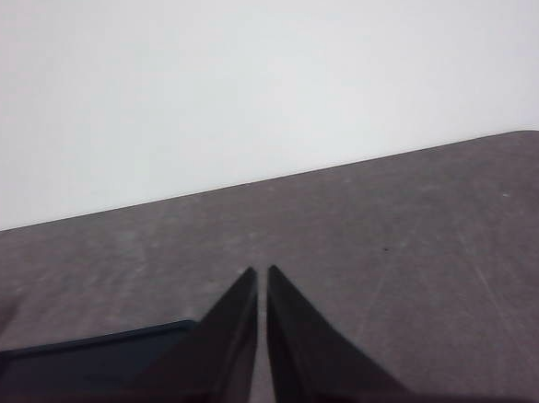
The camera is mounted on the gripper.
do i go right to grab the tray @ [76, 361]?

no

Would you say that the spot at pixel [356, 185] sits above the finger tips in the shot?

yes

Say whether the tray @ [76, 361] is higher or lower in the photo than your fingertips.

lower

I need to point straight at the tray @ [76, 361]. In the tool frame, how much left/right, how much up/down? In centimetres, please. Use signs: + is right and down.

(-19.3, 26.4)

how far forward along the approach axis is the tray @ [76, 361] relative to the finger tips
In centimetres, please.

23.7

